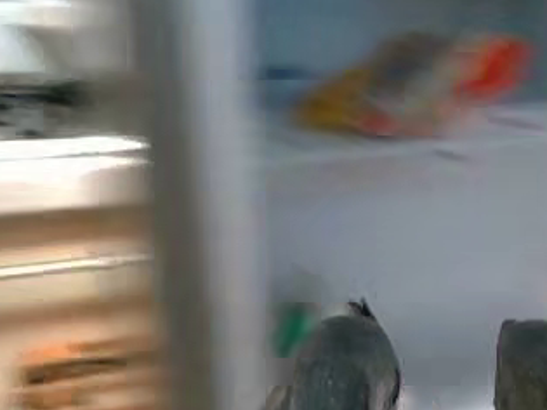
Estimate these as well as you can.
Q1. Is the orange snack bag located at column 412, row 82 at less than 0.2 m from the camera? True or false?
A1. false

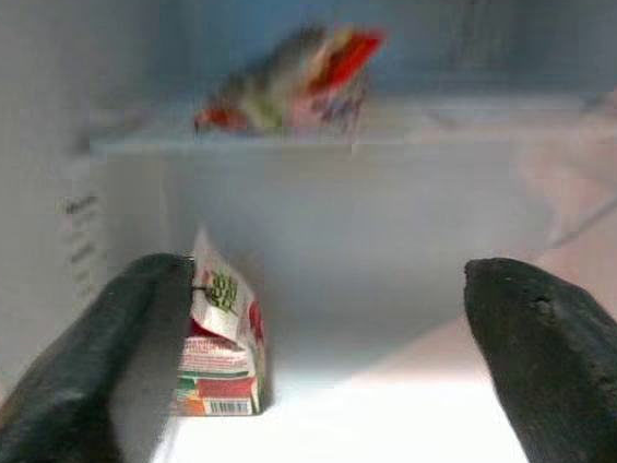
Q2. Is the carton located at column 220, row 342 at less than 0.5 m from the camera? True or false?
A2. true

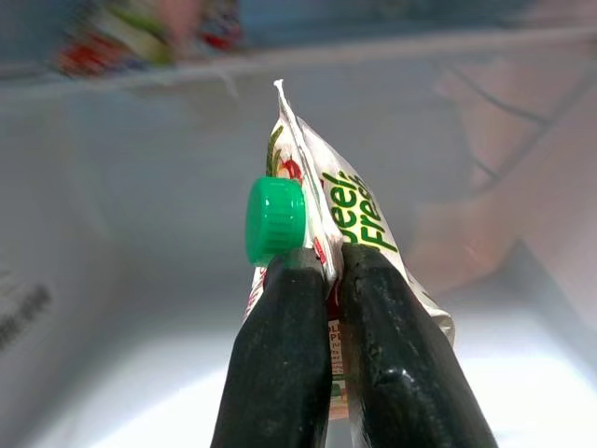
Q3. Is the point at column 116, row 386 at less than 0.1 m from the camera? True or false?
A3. false

